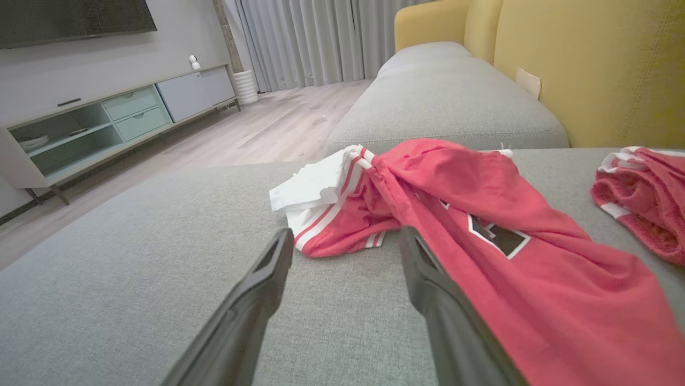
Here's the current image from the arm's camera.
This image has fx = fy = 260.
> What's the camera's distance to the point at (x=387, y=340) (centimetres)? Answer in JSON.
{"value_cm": 17.9}
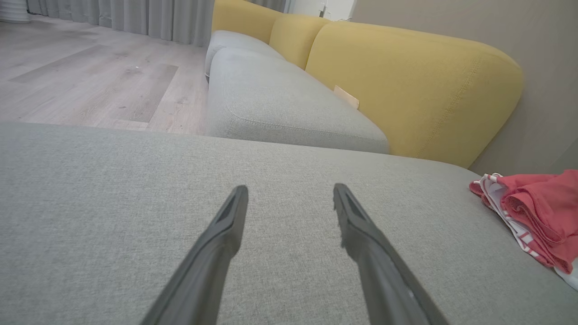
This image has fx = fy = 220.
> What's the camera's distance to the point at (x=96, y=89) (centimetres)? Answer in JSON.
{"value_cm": 119.6}
